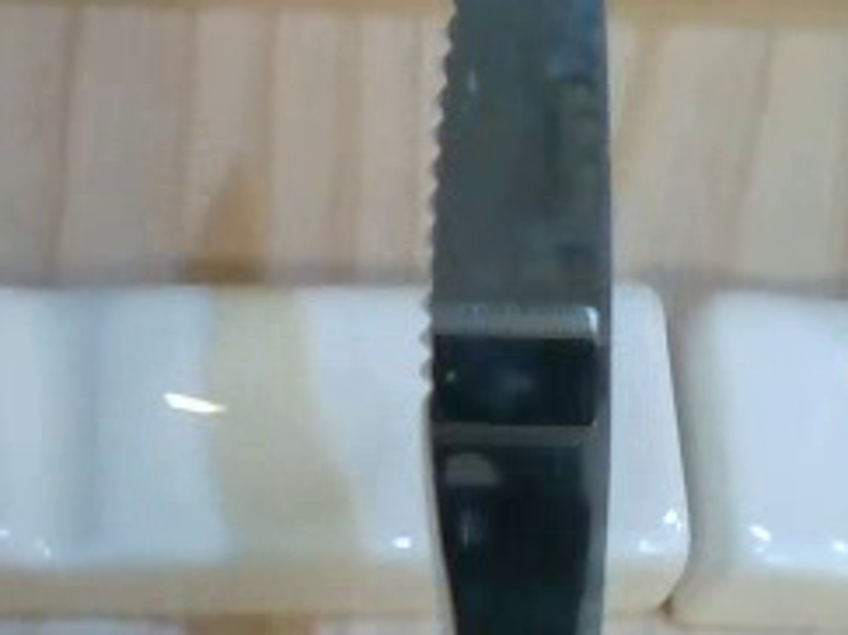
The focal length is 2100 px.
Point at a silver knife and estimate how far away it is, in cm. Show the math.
Position in the image: (521, 183)
Opposite edges: (430, 355), (608, 355)
Size in the image = 608 - 430 = 178 px
Actual size ~ 1.3 cm
Depth = focal length * actual size / size in the image = 2100 * 1.3 / 178 = 15.3 cm
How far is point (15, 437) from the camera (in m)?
0.274
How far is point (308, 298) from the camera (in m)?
0.281
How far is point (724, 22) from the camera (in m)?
0.313
